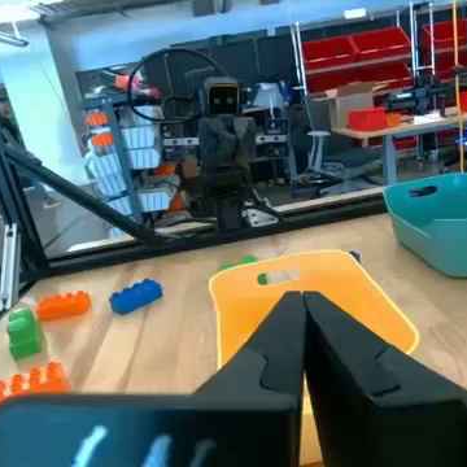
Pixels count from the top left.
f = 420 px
The longest side of the green block @ <22, 326> is approximately 56 mm.
Of the pair the yellow bin and the blue block @ <144, 292>, the one farther out is the blue block.
From the camera's viewpoint, the closer of the orange block @ <46, 382> and the green block @ <22, 326> is the orange block.
